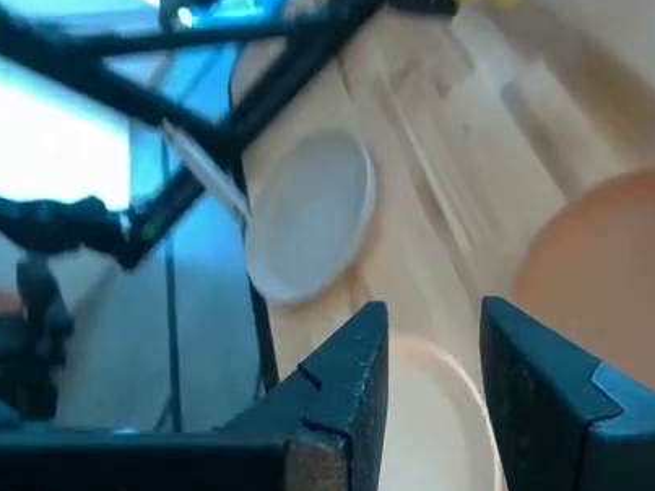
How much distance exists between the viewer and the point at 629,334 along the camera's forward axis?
0.299m

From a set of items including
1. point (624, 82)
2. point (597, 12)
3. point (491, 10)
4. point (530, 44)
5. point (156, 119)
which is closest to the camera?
point (624, 82)

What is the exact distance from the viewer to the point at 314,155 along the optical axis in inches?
23.23

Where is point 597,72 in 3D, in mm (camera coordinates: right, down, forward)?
(199, -128, 366)

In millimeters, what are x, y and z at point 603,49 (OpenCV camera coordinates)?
(205, -145, 366)

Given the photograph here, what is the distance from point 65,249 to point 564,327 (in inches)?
27.22

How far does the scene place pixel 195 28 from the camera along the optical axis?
59.5cm

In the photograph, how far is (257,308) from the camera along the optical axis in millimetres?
587

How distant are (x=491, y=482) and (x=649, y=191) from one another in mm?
207

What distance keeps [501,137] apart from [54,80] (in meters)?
0.470

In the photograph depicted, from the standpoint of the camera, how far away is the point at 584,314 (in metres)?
0.322

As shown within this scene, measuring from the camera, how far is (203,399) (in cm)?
203.7

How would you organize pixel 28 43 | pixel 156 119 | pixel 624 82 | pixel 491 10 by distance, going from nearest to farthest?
pixel 624 82 → pixel 491 10 → pixel 28 43 → pixel 156 119

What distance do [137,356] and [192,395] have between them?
0.575 metres

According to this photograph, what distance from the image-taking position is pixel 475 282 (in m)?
0.391

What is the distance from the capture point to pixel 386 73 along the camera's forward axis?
0.549m

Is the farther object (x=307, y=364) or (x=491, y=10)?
(x=491, y=10)

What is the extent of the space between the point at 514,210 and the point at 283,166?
0.315m

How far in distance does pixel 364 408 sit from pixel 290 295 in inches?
18.50

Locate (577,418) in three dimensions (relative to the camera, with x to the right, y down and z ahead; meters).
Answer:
(0.030, 0.021, 0.060)

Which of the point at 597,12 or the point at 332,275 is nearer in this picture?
the point at 597,12

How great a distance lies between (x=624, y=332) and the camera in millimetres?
301

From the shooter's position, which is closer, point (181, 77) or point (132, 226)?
point (181, 77)
